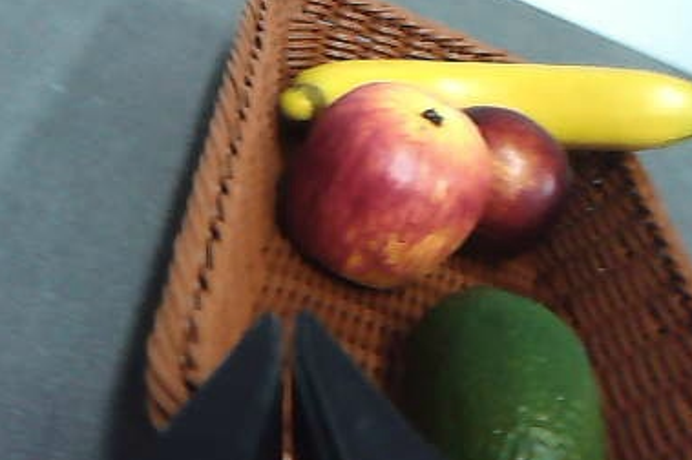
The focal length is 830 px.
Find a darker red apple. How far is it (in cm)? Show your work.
Location: (521, 176)
Endpoints: (519, 115), (525, 237)
Size in pixels = sqrt((525 - 519)^2 + (237 - 115)^2) = 122 px
True size ≈ 5.0 cm
Depth = focal length * true size / size in pixels = 830 * 5.0 / 122 = 34.0 cm
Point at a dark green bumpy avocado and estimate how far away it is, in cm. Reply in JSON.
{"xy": [503, 407], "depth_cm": 22.5}
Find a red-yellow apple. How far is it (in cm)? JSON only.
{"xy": [386, 183], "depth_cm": 27.6}
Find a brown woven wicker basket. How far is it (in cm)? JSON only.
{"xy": [220, 230], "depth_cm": 22.3}
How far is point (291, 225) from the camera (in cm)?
30.7
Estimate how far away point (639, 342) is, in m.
0.31
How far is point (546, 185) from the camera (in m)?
0.33
